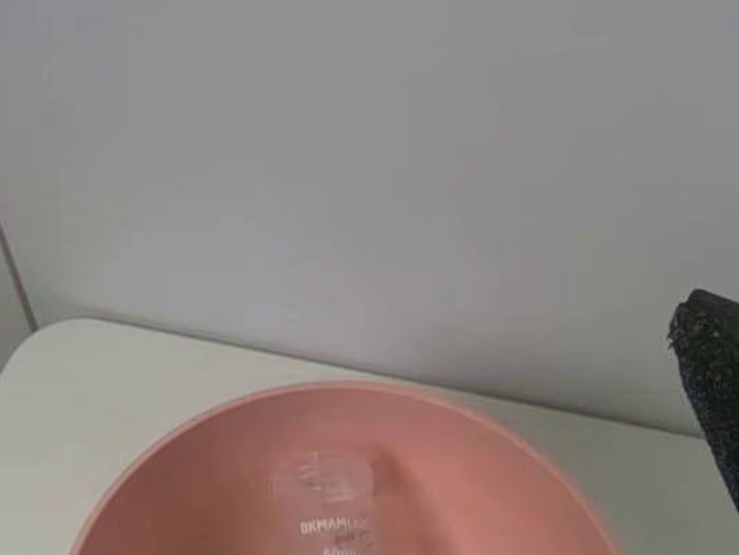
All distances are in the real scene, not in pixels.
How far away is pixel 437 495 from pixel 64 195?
0.183 m

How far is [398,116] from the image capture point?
0.946 feet

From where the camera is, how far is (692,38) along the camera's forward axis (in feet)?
0.833

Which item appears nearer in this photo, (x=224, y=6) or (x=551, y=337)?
(x=224, y=6)

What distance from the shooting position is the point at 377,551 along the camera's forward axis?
0.270 m

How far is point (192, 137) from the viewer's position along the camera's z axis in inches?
12.26

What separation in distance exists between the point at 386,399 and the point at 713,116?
0.121 metres

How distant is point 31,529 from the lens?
1.092 ft

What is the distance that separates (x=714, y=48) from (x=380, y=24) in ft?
0.290

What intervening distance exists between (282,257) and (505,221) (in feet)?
0.280

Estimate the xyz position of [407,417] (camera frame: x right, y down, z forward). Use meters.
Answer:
(0.011, 0.043, 0.278)

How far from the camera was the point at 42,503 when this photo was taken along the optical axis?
34.0cm

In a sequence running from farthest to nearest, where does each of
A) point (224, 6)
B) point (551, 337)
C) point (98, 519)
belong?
point (551, 337) > point (224, 6) > point (98, 519)

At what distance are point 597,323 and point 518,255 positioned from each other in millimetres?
41

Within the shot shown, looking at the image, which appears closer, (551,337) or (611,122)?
(611,122)

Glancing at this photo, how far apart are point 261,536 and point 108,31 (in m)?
0.171

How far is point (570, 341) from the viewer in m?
0.344

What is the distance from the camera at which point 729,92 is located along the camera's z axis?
26.3cm

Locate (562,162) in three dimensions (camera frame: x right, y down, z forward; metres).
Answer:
(0.057, -0.034, 0.290)

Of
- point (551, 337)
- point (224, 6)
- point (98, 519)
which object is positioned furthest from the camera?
point (551, 337)

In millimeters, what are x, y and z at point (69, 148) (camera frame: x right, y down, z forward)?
(-111, -48, 326)

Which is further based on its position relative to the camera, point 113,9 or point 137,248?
point 137,248

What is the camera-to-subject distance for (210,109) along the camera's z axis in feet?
0.987
